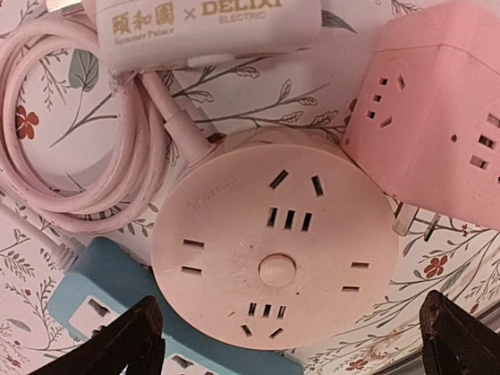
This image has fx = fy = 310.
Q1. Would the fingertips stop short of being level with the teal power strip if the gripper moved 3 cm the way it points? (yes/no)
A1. No

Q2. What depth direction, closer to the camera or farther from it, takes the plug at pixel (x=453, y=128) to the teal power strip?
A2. farther

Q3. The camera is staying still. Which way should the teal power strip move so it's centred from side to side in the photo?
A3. right

